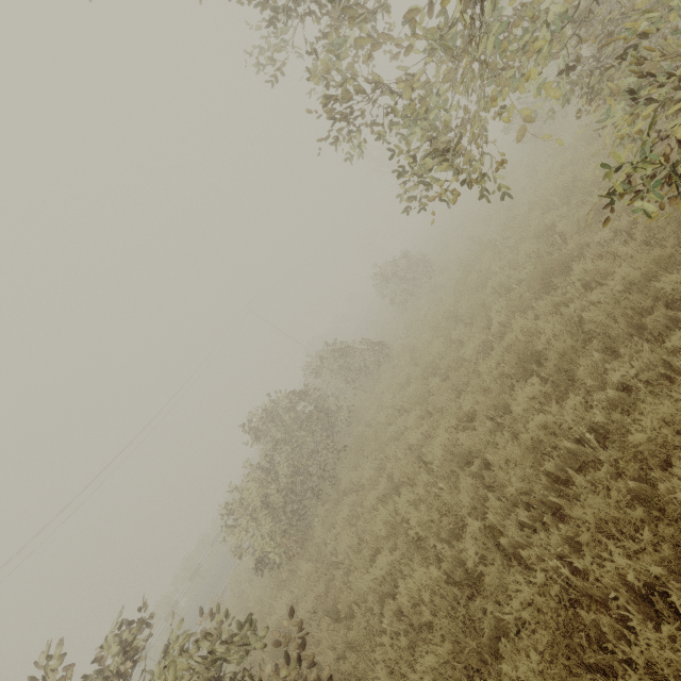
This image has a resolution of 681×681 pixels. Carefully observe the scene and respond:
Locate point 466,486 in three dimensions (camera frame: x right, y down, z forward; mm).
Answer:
(1826, 2118, 4930)

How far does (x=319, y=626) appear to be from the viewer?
264 inches

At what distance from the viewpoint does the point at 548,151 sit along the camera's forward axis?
42.5 ft

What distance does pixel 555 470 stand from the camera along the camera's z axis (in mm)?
4105

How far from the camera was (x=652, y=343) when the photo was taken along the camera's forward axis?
430 cm

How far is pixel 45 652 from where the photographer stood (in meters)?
4.39

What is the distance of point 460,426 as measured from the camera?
257 inches

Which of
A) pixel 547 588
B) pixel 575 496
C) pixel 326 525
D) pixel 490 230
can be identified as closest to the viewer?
pixel 547 588

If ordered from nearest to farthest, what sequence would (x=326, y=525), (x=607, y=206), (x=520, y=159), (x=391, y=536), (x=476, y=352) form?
(x=607, y=206), (x=391, y=536), (x=476, y=352), (x=326, y=525), (x=520, y=159)

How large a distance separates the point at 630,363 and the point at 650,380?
20.0 inches

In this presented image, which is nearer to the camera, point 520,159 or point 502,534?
point 502,534

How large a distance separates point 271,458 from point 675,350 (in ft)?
36.4

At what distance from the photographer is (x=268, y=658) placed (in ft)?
22.4

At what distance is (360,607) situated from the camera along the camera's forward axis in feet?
20.3

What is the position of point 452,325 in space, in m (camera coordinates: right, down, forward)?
(3.33, -0.46, 10.09)

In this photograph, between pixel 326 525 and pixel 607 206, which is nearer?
pixel 607 206

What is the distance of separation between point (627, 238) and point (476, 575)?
232 inches

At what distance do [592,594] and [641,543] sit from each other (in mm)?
621

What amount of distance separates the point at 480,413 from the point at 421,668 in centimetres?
369

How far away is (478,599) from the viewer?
3691 mm

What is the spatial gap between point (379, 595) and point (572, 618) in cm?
350

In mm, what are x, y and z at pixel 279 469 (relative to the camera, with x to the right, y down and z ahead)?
(-1871, 3954, 10414)

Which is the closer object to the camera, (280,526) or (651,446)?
(651,446)
